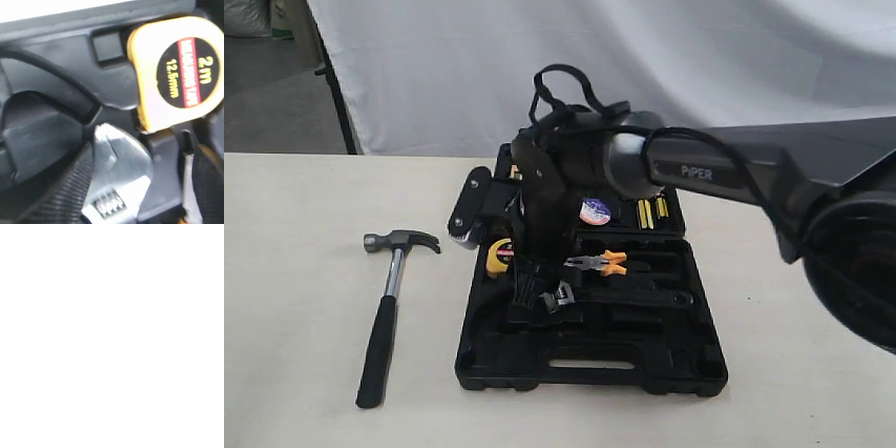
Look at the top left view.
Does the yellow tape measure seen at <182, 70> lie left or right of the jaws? For alignment with the yellow tape measure seen at <182, 70>, the direction of travel is right.
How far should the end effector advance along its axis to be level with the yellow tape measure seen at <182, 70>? Only counting the approach direction, the yellow tape measure seen at <182, 70> is forward of the fingertip plane by 0.033 m.
